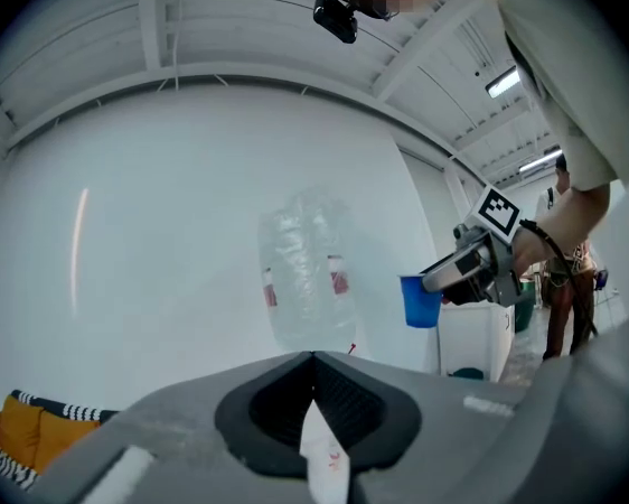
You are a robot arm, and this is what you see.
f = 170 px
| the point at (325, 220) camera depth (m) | 0.461 |
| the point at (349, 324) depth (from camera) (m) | 0.404 |
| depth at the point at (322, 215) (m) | 0.464 |
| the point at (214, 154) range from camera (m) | 0.821 |
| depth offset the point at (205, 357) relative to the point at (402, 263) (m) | -0.593 |
